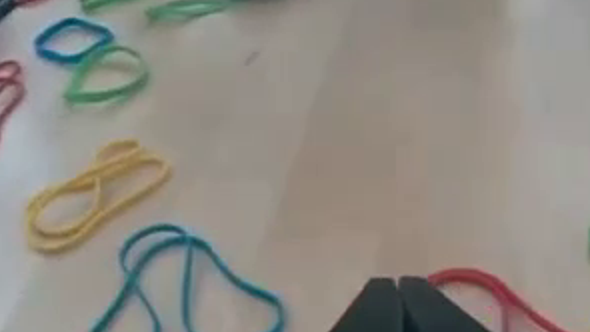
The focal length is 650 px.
farther from viewpoint pixel column 291, row 223 vs pixel column 351, row 85	pixel column 351, row 85
pixel column 279, row 93 observed depth (inches)	14.2
range to pixel column 315, row 181 (inches)	11.5
